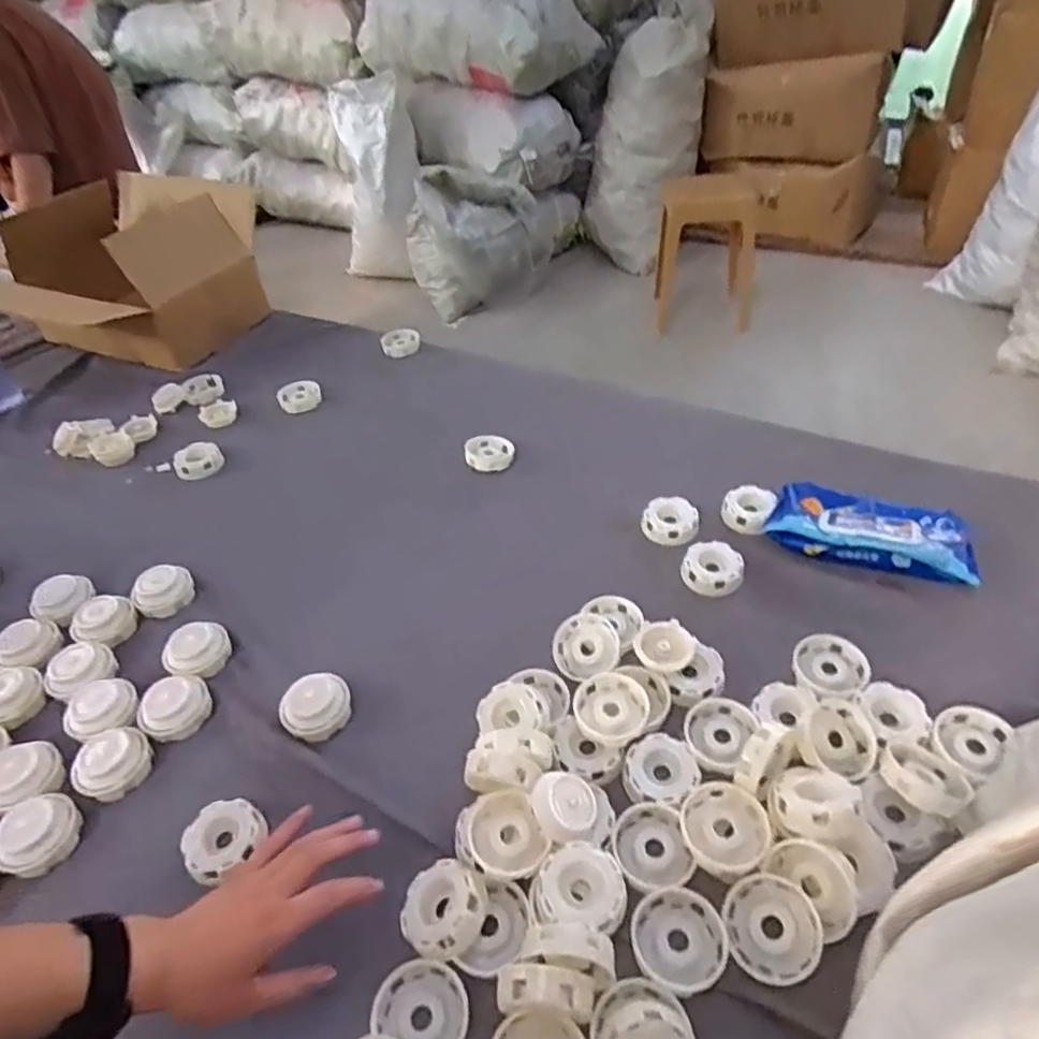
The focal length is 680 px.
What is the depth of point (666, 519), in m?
0.750
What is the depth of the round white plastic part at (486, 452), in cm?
87.8
